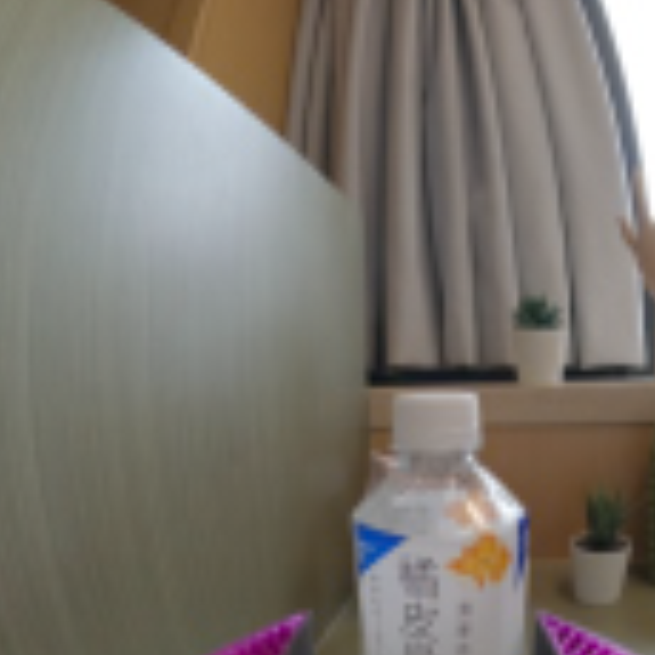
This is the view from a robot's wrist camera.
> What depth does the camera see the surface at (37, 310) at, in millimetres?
about 158 mm
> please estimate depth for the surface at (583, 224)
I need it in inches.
about 29.8 in
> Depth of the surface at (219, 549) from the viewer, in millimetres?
about 253 mm
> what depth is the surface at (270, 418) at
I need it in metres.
about 0.331 m
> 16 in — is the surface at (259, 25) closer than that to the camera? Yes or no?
no
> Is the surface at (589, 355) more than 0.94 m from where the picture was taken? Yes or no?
no
